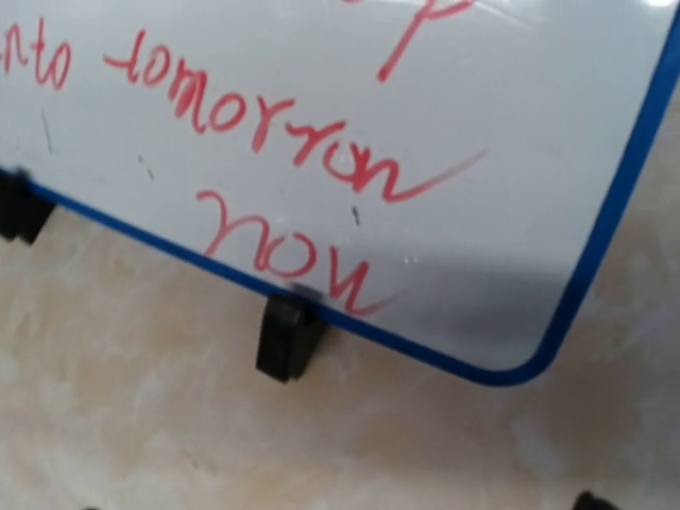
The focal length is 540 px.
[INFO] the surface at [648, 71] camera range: 11.6 cm
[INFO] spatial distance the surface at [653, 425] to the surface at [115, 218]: 22.3 cm
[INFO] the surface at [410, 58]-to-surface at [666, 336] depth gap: 4.9 cm
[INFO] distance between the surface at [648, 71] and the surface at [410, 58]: 6.1 cm
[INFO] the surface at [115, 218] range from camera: 21.1 cm
